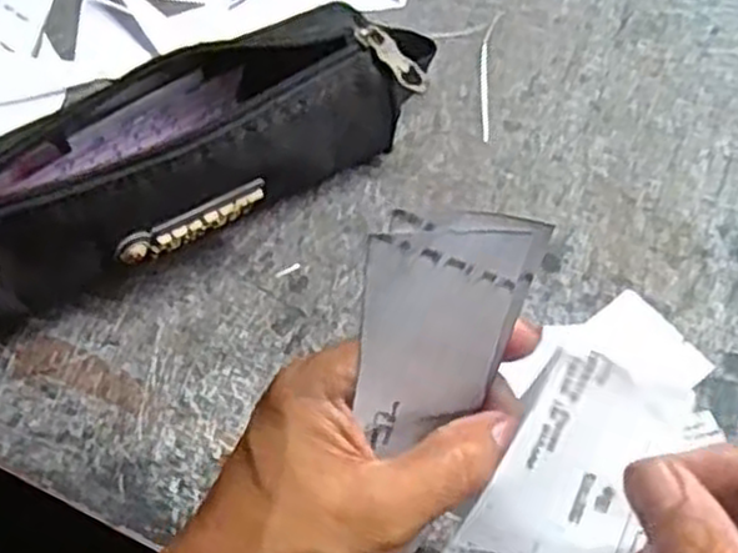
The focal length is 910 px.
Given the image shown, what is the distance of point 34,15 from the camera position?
46.5 cm

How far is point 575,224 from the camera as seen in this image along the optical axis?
447mm

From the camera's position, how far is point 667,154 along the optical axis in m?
0.477

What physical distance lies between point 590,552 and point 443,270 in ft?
0.351

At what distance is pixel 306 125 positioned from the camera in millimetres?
391

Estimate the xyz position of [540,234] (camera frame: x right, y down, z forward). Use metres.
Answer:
(0.048, -0.012, 0.276)

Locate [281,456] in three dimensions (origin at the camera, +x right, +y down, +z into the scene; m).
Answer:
(-0.027, 0.055, 0.273)

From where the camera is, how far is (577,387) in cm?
30.0

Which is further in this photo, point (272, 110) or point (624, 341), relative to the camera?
point (624, 341)

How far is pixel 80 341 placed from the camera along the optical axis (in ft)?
1.239

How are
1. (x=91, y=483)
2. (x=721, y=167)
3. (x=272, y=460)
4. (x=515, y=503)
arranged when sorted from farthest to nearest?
(x=721, y=167) → (x=91, y=483) → (x=515, y=503) → (x=272, y=460)

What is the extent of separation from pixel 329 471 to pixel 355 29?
0.207 m

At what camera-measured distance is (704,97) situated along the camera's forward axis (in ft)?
1.640

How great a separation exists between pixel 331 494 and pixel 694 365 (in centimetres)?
21.2

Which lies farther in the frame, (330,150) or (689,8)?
(689,8)

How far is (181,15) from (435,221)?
10.96 inches

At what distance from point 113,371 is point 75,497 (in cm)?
5.7

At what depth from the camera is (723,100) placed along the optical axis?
500 mm

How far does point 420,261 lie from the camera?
10.24 inches

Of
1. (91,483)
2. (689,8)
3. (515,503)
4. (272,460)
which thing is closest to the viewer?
(272,460)

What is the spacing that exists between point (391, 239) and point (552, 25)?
0.998 ft

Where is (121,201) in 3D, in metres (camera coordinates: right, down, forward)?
(-0.098, -0.030, 0.350)

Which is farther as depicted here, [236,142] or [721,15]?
[721,15]
